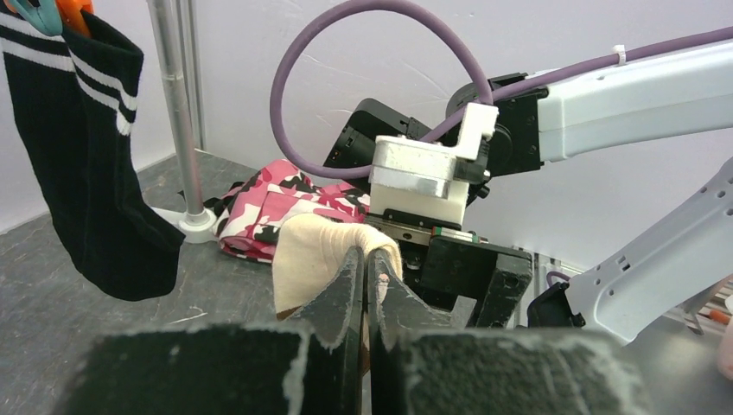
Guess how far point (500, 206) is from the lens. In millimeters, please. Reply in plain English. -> The depth of point (500, 206) is 689 mm.
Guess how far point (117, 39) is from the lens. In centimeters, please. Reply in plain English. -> Point (117, 39) lies at roughly 21.2 cm from the camera.
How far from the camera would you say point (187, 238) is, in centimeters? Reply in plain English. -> The z-distance from the camera to point (187, 238) is 57.1 cm.
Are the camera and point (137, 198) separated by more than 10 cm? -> Yep.
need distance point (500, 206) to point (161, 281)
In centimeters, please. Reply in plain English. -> A string stretched from point (500, 206) to point (161, 281) would measure 55.9 cm.
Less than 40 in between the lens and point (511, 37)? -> Yep.
